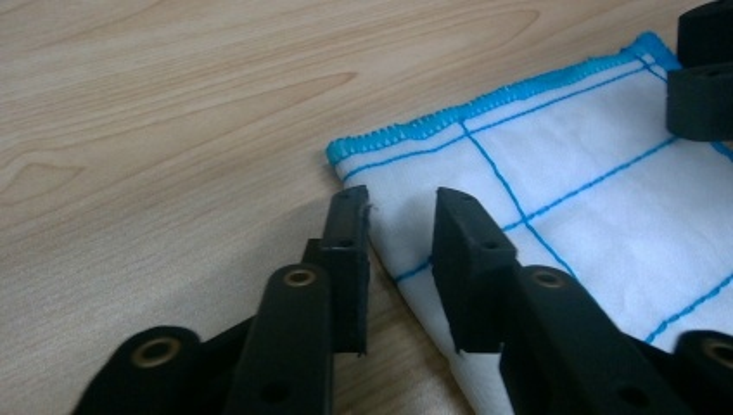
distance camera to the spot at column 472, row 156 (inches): 4.5
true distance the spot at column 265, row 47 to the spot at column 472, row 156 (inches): 3.3
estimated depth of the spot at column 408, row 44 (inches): 5.8
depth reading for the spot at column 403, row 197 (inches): 4.0
